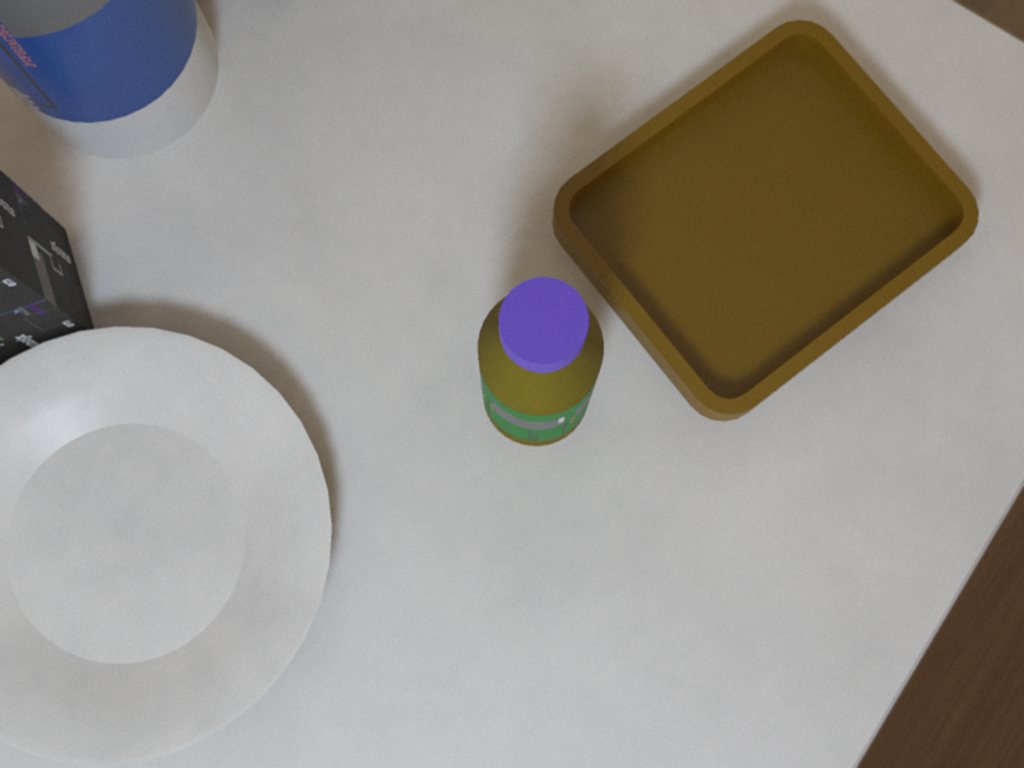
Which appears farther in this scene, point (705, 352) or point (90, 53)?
point (705, 352)

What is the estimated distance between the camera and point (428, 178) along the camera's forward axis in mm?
553

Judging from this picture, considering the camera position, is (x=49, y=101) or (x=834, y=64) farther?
(x=834, y=64)

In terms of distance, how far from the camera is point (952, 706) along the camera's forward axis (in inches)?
34.85

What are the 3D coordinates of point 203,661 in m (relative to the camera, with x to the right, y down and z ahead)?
(-0.127, 0.114, 0.501)

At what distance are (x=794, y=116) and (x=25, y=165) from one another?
349 mm

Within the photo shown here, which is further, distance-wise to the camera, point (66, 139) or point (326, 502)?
point (66, 139)

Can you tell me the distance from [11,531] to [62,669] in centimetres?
6.3

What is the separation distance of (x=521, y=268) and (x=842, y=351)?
146mm

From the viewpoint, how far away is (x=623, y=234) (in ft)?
1.79

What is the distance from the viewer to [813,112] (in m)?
0.56

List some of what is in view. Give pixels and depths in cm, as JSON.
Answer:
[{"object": "plate", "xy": [148, 543], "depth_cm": 51.6}, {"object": "tray", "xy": [762, 218], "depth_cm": 54.6}]

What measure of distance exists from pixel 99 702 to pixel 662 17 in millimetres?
389

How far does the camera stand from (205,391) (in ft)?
1.70

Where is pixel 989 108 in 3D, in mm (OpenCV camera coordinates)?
(219, -126, 560)

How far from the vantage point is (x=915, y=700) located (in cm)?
96.6

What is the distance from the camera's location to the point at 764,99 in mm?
557

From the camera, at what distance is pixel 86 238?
1.794 ft
